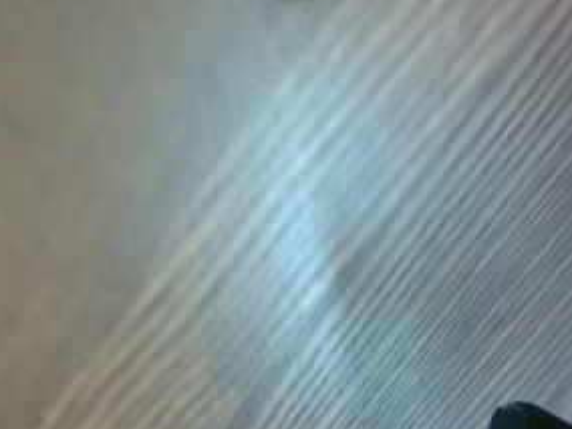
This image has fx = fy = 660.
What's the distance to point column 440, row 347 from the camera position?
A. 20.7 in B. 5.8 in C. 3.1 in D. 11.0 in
D
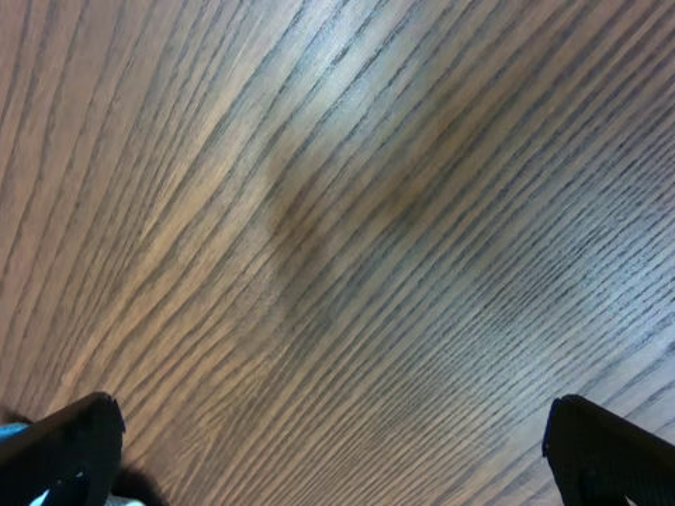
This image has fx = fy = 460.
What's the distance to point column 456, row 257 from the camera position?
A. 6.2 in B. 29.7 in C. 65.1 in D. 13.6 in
A
